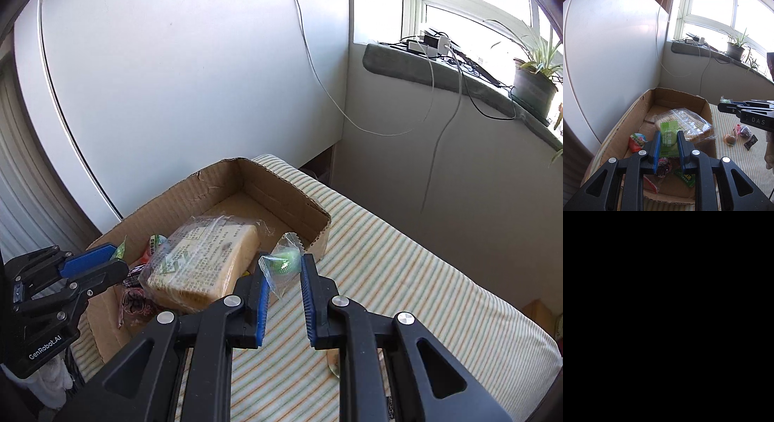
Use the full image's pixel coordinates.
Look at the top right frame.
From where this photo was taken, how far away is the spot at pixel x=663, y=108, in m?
0.305
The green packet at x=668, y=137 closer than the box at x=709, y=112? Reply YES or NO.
YES
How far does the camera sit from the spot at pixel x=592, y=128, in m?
0.161
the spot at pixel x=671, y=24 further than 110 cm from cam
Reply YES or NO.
NO
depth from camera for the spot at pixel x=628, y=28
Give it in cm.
19.0
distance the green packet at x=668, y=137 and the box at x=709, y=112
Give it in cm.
15.6
